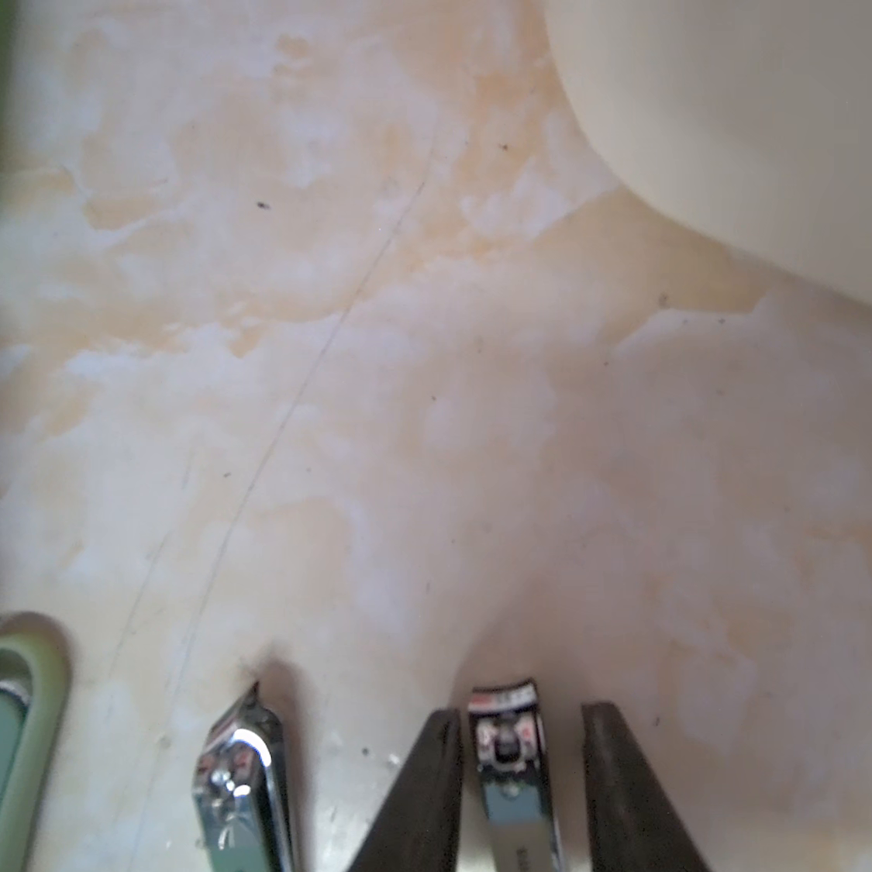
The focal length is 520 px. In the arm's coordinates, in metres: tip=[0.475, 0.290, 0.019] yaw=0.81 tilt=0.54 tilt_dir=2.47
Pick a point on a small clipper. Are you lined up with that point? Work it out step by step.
Small clipper: pixel (240, 783)
Where the gripper would land: (513, 757)
Gap right in the image: about -0.050 m
Gap up in the image: about -0.005 m
Image right, in the arm's axes = (cos(yaw), sin(yaw)) = (cos(0.81), sin(0.81)) = (0.689, 0.724)
Image up, in the arm's axes = (-sin(yaw), cos(yaw)) = (-0.724, 0.689)
Move = gap right * image right + gap up * image up = -0.050 * (0.689, 0.724) + (-0.005) * (-0.724, 0.689) = (-0.031, -0.040) m
Target = tip + move = (0.475, 0.290) + (-0.031, -0.040) = (0.444, 0.250) m
Length of the move = sqrt((-0.031)^2 + (-0.040)^2) = 0.051 m
Lined up (within 0.02 m)? 0.051 >= 0.02, so no
